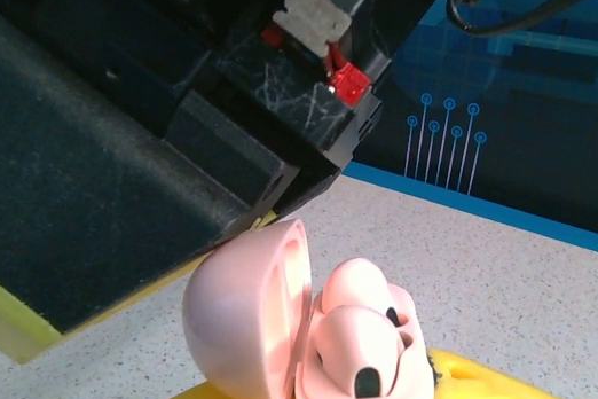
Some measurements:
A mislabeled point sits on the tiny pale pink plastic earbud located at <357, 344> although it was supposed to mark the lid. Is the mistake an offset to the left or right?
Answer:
right
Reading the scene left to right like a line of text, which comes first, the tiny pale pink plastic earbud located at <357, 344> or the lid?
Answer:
the lid
